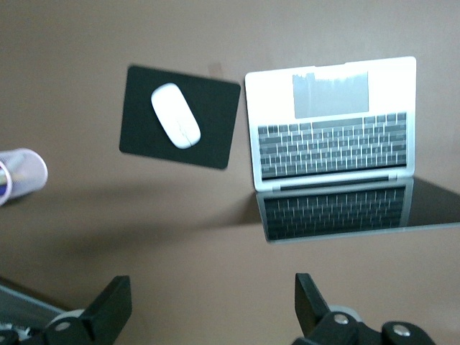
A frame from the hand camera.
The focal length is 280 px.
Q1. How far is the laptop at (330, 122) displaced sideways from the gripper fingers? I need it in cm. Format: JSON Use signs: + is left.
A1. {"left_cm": -18.9}

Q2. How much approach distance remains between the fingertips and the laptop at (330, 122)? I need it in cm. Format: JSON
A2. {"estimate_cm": 35.5}

